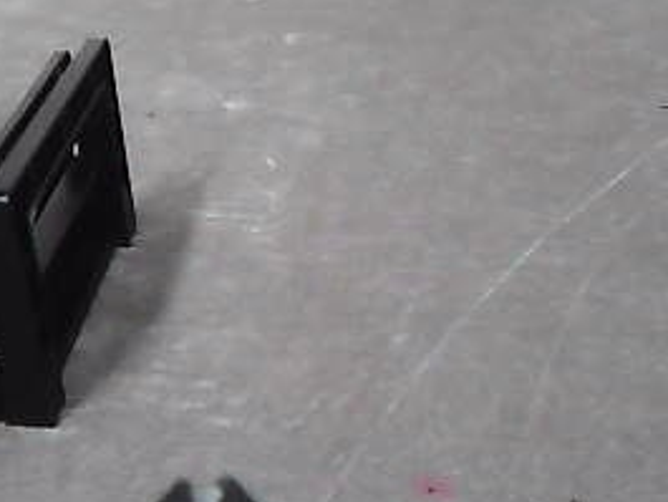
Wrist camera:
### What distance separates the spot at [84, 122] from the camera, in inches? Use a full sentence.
The camera sees the spot at [84, 122] at a depth of 14.6 in.

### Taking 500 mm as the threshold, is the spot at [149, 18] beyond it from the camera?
yes

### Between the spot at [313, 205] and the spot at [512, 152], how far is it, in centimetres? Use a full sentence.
The vector from the spot at [512, 152] to the spot at [313, 205] has a length of 8.8 cm.

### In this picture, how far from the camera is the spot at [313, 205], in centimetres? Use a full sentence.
Measured from the camera, the spot at [313, 205] is 44.4 cm away.

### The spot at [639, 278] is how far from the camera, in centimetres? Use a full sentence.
Looking through the camera, the spot at [639, 278] is about 39.1 cm away.

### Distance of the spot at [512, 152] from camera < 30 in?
yes

